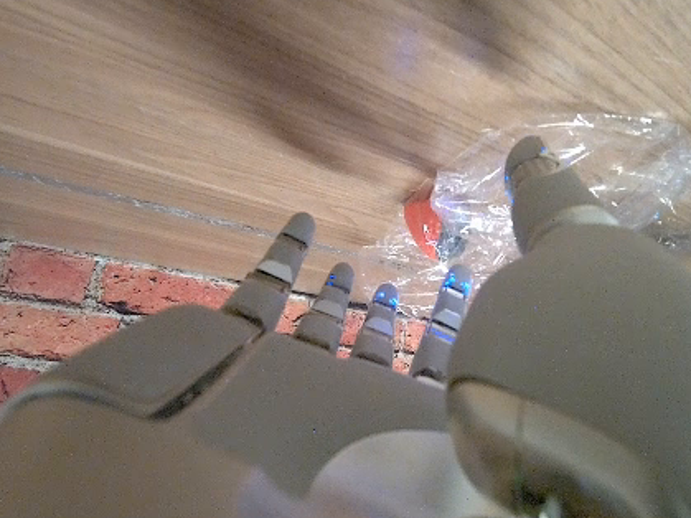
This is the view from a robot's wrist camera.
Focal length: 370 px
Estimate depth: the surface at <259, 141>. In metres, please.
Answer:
0.221
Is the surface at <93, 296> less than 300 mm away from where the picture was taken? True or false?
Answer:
False
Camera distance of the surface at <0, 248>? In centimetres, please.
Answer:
52.8
